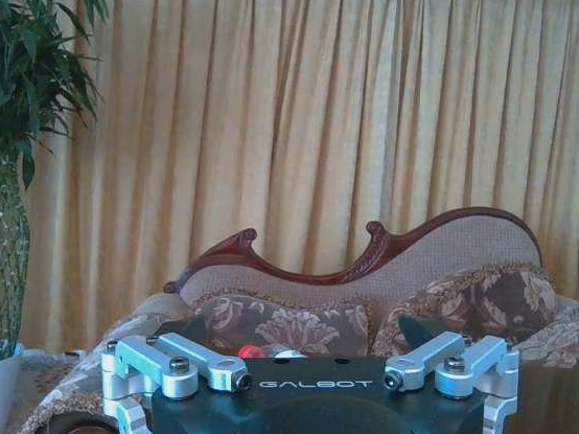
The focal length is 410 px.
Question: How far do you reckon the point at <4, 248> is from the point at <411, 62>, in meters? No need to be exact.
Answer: Around 2.22 m.

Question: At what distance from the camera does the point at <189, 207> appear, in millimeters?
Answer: 2259 mm.

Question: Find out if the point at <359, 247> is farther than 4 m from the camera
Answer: No

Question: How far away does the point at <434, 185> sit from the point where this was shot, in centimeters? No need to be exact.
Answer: Approximately 244 cm.

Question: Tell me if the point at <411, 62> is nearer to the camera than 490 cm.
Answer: Yes

